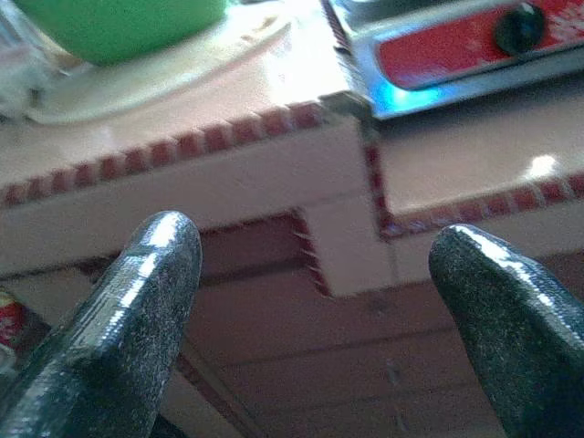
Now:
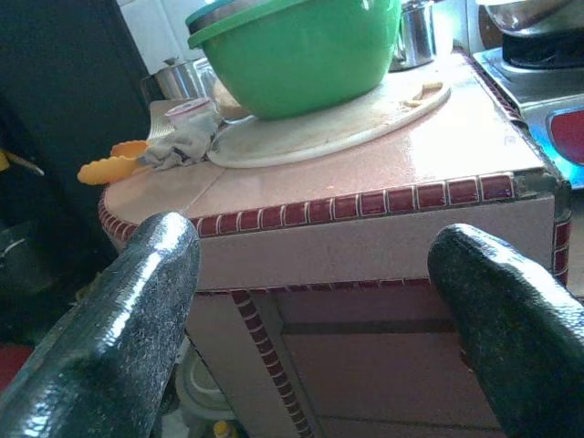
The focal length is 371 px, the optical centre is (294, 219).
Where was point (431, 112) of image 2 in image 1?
[266, 45]
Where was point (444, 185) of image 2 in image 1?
[258, 118]
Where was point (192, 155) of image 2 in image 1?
[9, 115]
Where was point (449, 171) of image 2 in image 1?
[266, 103]
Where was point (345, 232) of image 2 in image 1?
[166, 181]
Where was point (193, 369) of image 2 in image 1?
hidden
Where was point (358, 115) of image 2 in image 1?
[193, 52]
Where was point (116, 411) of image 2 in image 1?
on the gripper
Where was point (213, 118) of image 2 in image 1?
[42, 68]
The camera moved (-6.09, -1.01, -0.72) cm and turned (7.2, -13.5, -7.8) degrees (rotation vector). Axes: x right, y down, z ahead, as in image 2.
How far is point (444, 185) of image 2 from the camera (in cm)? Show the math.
In image 1: (258, 118)
Lens distortion: small
Without the rotation = (258, 118) rotated by (-7.2, 13.5, 7.8) degrees = (356, 168)
Shift in x = 356 - 444 = -88 px
Pixels from centre = 356 - 294 = 62 px
Depth = (focal length * move right - pixels from centre * move ahead) / shift = (371 * (-6.09) - 62 * (-0.72)) / (-88) = (-2259.39 - (-44.64)) / (-88) = -2214.75 / (-88) = 25.2 cm
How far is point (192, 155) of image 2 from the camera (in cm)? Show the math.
In image 1: (9, 115)
Lens distortion: small
Without the rotation = (9, 115) rotated by (-7.2, 13.5, 7.8) degrees = (145, 147)
Shift in x = 145 - 192 = -47 px
Pixels from centre = 145 - 294 = -149 px
Depth = (focal length * move right - pixels from centre * move ahead) / shift = (371 * (-6.09) - (-149) * (-0.72)) / (-47) = (-2259.39 - 107.28) / (-47) = -2366.67 / (-47) = 50.4 cm
